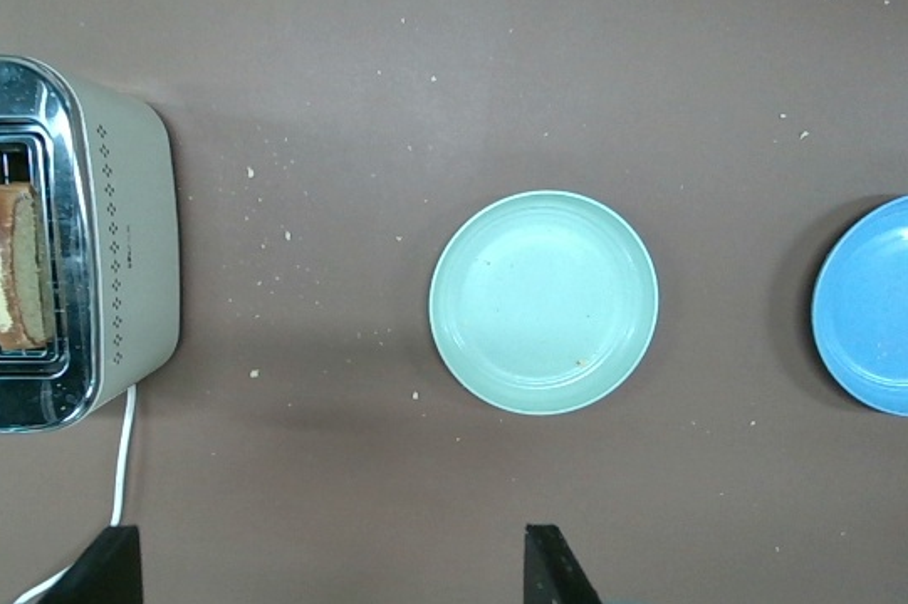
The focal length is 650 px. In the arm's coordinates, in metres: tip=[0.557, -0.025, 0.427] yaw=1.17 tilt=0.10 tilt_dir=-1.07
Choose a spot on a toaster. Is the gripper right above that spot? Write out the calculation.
Toaster: pixel (128, 260)
Going straight down, the gripper lands at: (393, 282)
Error right in the image ≈ -0.189 m
Error up in the image ≈ 0.037 m
Image right, in the arm's axes = (cos(yaw), sin(yaw)) = (cos(1.17), sin(1.17)) = (0.390, 0.921)
Image up, in the arm's axes = (-sin(yaw), cos(yaw)) = (-0.921, 0.390)
Move = error right * image right + error up * image up = -0.189 * (0.390, 0.921) + 0.037 * (-0.921, 0.390) = (-0.108, -0.160) m
Target = tip + move = (0.557, -0.025) + (-0.108, -0.160) = (0.449, -0.185) m
Length of the move = sqrt((-0.108)^2 + (-0.160)^2) = 0.193 m
Lined up (within 0.02 m)? 0.193 >= 0.02, so no
